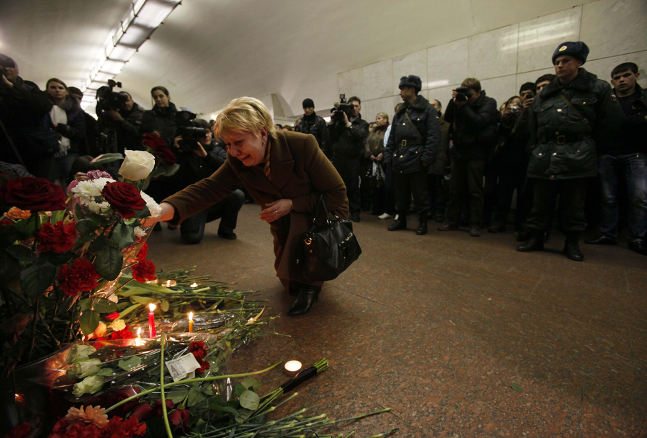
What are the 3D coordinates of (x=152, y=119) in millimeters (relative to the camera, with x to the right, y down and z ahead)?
(-2027, -1180, 4133)

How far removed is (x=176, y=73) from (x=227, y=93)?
1572mm

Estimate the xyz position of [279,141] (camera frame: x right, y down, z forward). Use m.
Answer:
(-0.23, -0.41, 1.84)

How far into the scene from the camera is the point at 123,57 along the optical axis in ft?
17.0

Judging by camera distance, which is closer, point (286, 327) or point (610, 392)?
point (610, 392)

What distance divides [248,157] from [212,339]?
87cm

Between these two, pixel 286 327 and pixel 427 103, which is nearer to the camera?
pixel 286 327

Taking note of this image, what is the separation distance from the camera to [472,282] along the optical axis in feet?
7.84

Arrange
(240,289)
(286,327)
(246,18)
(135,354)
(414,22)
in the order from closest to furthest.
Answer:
(135,354)
(286,327)
(240,289)
(414,22)
(246,18)

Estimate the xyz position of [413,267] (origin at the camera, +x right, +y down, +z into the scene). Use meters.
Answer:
(0.70, 0.38, 2.72)

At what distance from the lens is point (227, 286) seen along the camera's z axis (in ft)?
7.44

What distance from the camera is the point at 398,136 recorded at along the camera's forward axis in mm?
3979

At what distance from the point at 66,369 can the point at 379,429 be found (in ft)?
3.08

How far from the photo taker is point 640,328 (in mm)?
1755

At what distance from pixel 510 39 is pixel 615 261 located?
348cm

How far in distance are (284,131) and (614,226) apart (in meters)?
3.36

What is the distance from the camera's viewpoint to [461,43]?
5293 mm

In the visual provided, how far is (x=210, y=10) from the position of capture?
730 cm

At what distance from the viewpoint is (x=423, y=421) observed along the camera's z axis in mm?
1171

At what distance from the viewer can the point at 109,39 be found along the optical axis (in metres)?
2.77

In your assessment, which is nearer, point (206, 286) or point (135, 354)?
point (135, 354)

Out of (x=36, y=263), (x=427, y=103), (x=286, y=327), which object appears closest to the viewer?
(x=36, y=263)

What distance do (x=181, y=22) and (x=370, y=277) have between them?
8.16 meters
